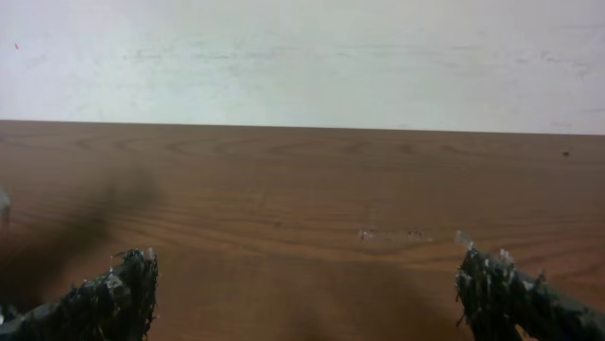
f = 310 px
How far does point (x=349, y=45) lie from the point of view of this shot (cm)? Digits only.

54.4

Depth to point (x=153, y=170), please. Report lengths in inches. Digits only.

19.7

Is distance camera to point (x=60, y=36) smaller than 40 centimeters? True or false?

false

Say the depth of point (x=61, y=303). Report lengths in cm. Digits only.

6.3

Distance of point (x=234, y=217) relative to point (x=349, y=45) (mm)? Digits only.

362

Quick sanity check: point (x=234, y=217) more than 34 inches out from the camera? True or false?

false

